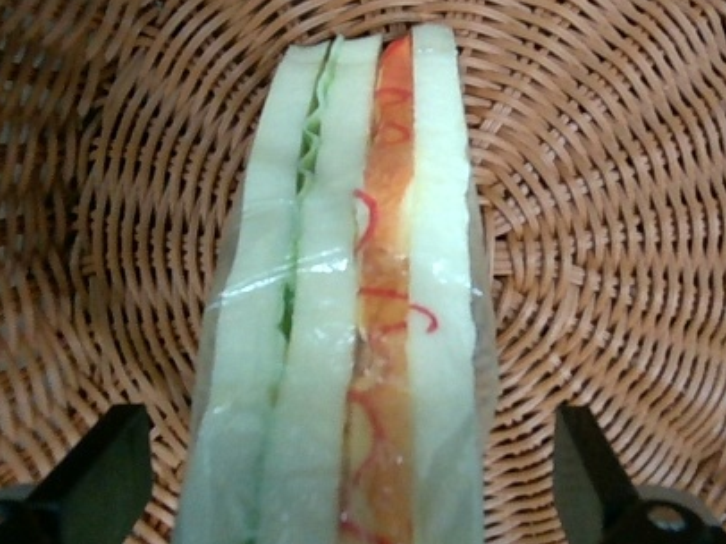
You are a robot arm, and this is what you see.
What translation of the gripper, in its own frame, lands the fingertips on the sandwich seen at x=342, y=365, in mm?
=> 0 to the left, 27 up, 34 back
